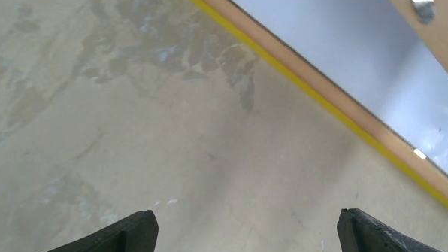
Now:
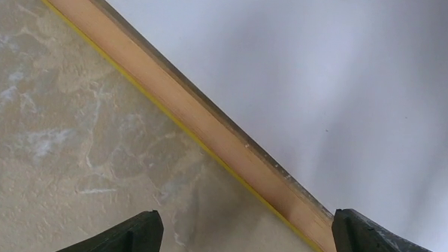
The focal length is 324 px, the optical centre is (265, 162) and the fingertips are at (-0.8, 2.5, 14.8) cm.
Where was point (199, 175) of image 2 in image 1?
[253, 68]
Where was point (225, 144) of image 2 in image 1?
[270, 44]
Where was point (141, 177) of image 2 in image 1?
[218, 71]
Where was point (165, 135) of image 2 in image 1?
[231, 45]
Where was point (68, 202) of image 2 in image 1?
[178, 86]
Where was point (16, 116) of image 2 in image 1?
[148, 40]
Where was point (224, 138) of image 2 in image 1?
[269, 41]
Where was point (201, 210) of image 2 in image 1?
[255, 89]
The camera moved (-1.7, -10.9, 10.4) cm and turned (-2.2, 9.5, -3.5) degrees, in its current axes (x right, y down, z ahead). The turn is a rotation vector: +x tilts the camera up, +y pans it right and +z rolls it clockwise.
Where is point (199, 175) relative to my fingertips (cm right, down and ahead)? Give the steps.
Match in image 1: (253, 68)
Lens distortion: small
With the camera's turn undone = (253, 68) rotated by (2.2, -9.5, 3.5) degrees = (204, 50)
Shift in y = 50 - 175 = -125 px
Pixels from centre = 50 - 162 = -112 px
Depth = (focal length * move down - pixels from centre * move ahead) / shift = (324 * (-10.9) - (-112) * 10.4) / (-125) = (-3531.6 - (-1164.8)) / (-125) = -2366.8 / (-125) = 18.9 cm
Right of the camera = (x - centre x) * depth / focal length = (199 - 265) * 18.9 / 324 = -3.8 cm
Down from the camera = (y - centre y) * depth / focal length = (175 - 162) * 18.9 / 324 = 0.8 cm
Offset = (right, down, depth) - fingertips = (-3.8, 0.8, 18.9) - (-0.8, 2.5, 14.8) = (-3.0, -1.7, 4.1) cm
Between the fingers? no
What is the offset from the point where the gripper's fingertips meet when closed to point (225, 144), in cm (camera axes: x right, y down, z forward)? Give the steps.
Match in image 1: (270, 44)
Lens distortion: small
With the camera's turn undone = (270, 44) rotated by (2.2, -9.5, 3.5) degrees = (223, 27)
Shift in y = 27 - 144 = -117 px
Pixels from centre = 27 - 162 = -135 px
Depth = (focal length * move down - pixels from centre * move ahead) / shift = (324 * (-10.9) - (-135) * 10.4) / (-117) = (-3531.6 - (-1404)) / (-117) = -2127.6 / (-117) = 18.2 cm
Right of the camera = (x - centre x) * depth / focal length = (225 - 265) * 18.2 / 324 = -2.2 cm
Down from the camera = (y - centre y) * depth / focal length = (144 - 162) * 18.2 / 324 = -1.0 cm
Offset = (right, down, depth) - fingertips = (-2.2, -1.0, 18.2) - (-0.8, 2.5, 14.8) = (-1.4, -3.5, 3.4) cm
Between the fingers? no
